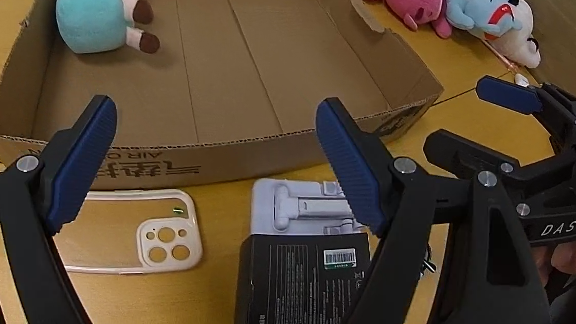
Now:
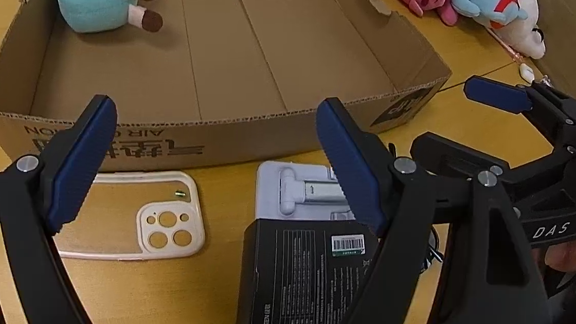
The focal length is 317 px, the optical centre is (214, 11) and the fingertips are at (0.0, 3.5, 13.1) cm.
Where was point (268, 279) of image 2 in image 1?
[262, 291]
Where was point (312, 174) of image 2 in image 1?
[306, 191]
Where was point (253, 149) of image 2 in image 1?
[248, 168]
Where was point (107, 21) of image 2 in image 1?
[106, 43]
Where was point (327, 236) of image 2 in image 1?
[320, 250]
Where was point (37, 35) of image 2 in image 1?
[37, 56]
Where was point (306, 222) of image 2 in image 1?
[300, 237]
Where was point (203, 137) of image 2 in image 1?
[200, 157]
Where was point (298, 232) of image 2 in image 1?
[291, 247]
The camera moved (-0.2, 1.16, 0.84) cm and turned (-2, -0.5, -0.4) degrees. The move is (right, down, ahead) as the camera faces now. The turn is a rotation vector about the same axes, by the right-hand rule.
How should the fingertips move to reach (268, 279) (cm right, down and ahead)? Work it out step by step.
In image 1: (262, 291)
Lens distortion: too large to triangulate
Depth ≈ 14.5 cm
Right of the camera ≈ 3.4 cm
Down from the camera ≈ 17.0 cm
From the fingertips = (right, down, depth) - fingertips = (3.4, 17.0, 14.5) - (0.0, 3.5, 13.1) = (3.4, 13.5, 1.4) cm
Between the fingers? no
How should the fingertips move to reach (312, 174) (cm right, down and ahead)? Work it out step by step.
In image 1: (306, 191)
Lens distortion: too large to triangulate
Depth ≈ 24.2 cm
Right of the camera ≈ 8.6 cm
Down from the camera ≈ 14.3 cm
From the fingertips = (right, down, depth) - fingertips = (8.6, 14.3, 24.2) - (0.0, 3.5, 13.1) = (8.6, 10.8, 11.1) cm
Between the fingers? no
